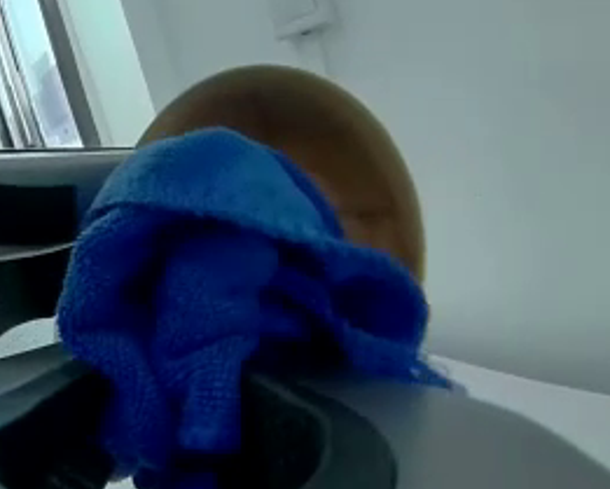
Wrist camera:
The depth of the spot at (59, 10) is 1083 mm.
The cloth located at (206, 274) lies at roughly 83 mm from the camera.
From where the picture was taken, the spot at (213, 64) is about 543 mm away.
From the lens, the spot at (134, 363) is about 79 mm away.
